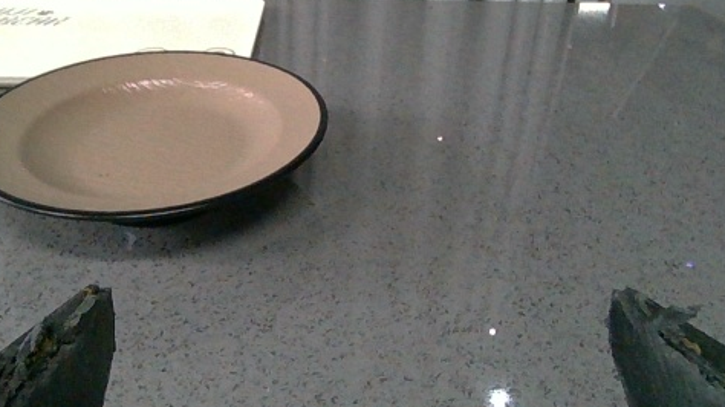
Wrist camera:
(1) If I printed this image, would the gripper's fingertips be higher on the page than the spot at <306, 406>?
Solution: yes
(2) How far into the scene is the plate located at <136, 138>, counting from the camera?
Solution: approximately 42.0 cm
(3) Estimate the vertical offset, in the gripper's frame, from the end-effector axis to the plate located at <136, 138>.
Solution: 12.3 cm down
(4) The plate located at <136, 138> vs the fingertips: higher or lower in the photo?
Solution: higher
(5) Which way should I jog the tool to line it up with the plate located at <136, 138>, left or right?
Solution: left
